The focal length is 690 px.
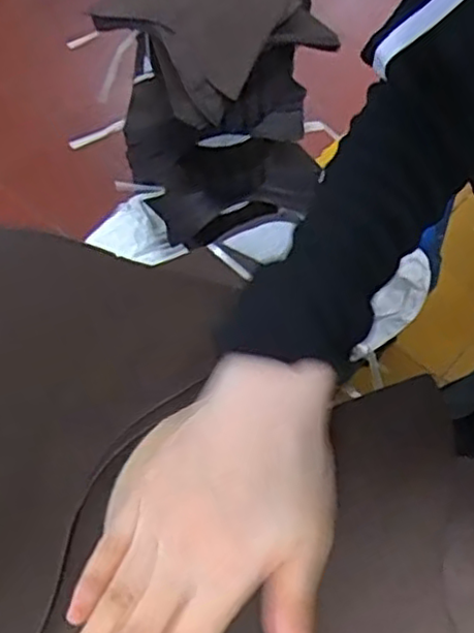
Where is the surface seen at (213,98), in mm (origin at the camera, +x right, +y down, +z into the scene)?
(-25, -255, 852)

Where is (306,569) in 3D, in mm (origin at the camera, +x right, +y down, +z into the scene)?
(30, 112, 292)

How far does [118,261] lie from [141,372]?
0.226 feet

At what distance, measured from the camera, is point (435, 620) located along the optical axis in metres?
0.290

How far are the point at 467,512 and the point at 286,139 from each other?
786 mm

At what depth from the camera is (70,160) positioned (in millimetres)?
1381

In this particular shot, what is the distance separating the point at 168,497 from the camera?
0.310 m

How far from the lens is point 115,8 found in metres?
0.892

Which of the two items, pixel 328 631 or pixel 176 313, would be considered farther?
pixel 176 313

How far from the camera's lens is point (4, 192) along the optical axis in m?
1.404

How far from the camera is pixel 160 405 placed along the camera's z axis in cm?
35.3

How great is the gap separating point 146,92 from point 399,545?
0.797m

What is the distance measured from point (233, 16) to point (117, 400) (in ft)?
2.049

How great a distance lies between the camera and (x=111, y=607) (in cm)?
29.8

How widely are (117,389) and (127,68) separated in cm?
74.7

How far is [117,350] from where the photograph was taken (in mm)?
365

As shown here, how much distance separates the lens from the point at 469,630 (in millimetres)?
287

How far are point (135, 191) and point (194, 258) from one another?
0.283m

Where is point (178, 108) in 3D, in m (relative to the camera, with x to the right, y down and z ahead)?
(-0.066, -0.242, 0.853)
